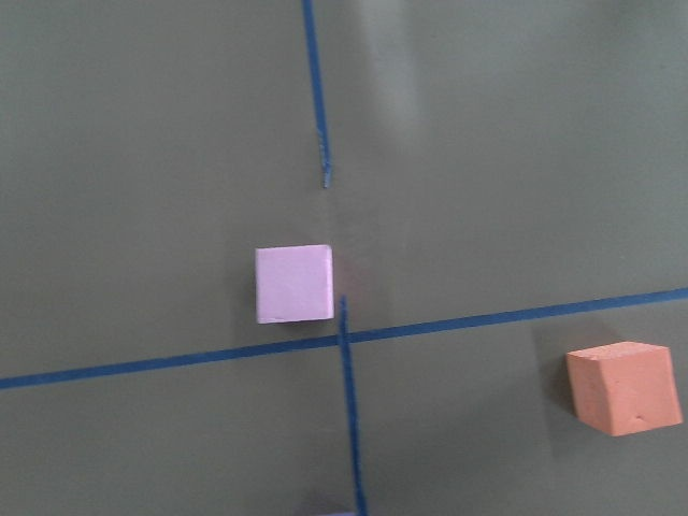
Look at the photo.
How far off is pixel (61,460) from whoever took this picture? Round it.
Around 17 inches.
Say the depth of pixel (659,397). Round it.
Around 15 inches.
Range to pixel (406,238)? Round it.
Around 18 inches.
Please compute the straight-line distance between pixel (406,238) and pixel (459,425). Round it.
Around 7 inches.
Guess how far pixel (575,497) is from the lens. Round it.
Around 17 inches.
How far is it from pixel (287,116) over to pixel (659,397)? Round it.
Around 15 inches.
Can you tell how far pixel (459,425) is from the camera? Round it.
Around 17 inches.
